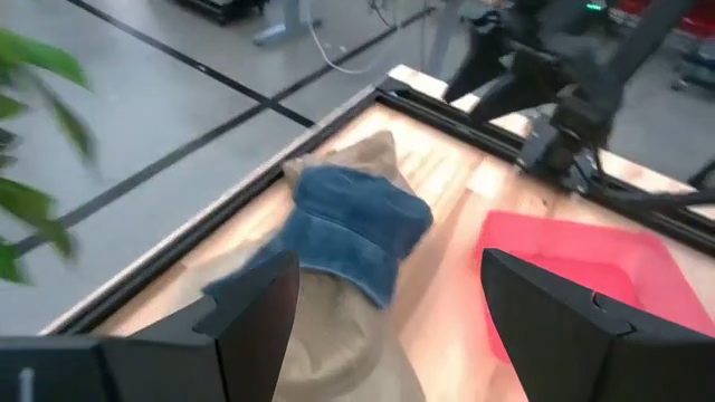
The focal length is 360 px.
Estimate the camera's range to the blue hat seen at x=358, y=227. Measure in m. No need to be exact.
0.41 meters

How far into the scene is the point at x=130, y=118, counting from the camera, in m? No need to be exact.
2.00 meters

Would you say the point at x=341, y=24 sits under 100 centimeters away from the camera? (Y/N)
N

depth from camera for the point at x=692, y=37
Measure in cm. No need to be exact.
343 centimeters

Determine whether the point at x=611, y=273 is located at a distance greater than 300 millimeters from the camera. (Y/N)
Y

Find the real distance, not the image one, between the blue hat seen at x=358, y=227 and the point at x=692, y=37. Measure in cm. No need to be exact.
467 centimeters

